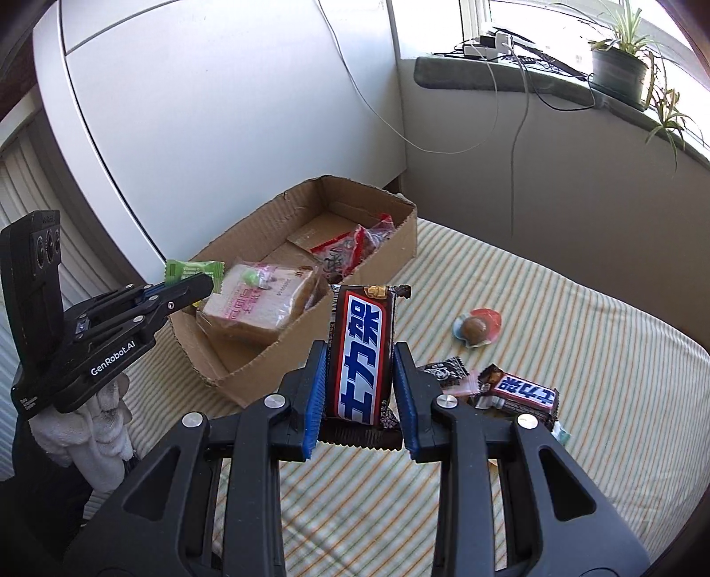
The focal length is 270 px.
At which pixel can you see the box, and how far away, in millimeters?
[249, 377], 185 millimeters

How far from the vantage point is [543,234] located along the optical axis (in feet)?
1.753

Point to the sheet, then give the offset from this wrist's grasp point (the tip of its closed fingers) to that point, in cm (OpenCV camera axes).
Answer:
[577,355], offset (21.1, 3.5, 6.3)

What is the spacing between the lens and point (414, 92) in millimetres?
527

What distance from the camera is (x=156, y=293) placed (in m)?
0.148

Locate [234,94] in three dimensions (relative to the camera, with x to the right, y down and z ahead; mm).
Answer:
(-169, -259, 289)

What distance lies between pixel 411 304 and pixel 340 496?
18.8cm

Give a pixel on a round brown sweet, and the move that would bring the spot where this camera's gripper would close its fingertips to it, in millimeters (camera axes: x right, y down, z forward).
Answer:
[477,331], offset (106, 8, 92)

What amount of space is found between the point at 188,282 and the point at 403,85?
0.636 m

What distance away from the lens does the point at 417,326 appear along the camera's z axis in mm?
250

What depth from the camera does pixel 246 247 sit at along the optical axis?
12.78 inches

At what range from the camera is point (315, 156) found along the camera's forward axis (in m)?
0.460

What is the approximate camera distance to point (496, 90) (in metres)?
0.400

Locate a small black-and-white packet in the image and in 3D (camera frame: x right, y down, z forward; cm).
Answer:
[443,370], at (7.0, 7.2, 20.3)

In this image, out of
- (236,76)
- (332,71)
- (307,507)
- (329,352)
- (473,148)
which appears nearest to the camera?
(329,352)

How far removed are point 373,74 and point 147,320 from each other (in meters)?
0.596

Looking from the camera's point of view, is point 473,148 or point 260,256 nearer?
point 260,256

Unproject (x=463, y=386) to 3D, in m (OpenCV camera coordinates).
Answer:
(0.086, 0.085, 0.196)

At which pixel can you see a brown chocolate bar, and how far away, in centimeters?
[360, 355], 10.7 centimeters

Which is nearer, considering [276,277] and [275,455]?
[275,455]

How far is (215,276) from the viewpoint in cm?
18.6

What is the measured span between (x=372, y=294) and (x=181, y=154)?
1.073 ft
